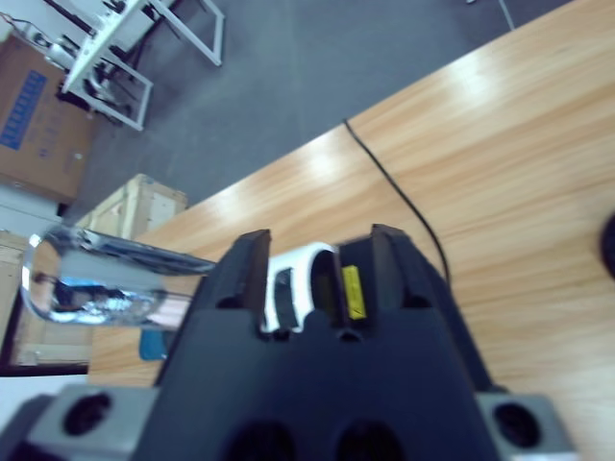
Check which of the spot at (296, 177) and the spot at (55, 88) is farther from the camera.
spot at (55, 88)
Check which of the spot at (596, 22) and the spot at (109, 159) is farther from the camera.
spot at (109, 159)
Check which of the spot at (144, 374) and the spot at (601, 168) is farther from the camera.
spot at (144, 374)
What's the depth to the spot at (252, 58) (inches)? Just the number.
91.6
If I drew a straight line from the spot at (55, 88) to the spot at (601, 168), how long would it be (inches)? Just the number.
219.5
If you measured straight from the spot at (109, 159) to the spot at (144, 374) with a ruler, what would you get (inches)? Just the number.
150.3
